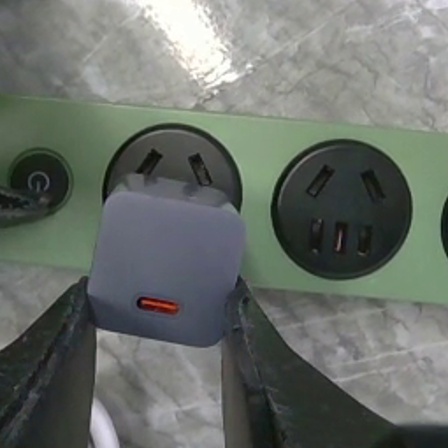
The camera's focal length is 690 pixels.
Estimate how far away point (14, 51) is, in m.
0.211
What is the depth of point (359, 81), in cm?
20.8
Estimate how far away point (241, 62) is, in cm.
20.9
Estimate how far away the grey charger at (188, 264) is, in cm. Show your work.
True size ~ 2.8 cm
Edges: (97, 245), (238, 275)
Apparent size = sqrt((238 - 97)**2 + (275 - 245)**2) = 144 px
Distance from the camera = focal length * true size / apparent size = 690 * 2.8 / 144 = 13.4 cm
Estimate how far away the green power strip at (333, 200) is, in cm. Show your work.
True size ~ 4.5 cm
Edges: (325, 291), (341, 124)
Apparent size = sqrt((341 - 325)**2 + (291 - 124)**2) = 168 px
Distance from the camera = focal length * true size / apparent size = 690 * 4.5 / 168 = 18.5 cm
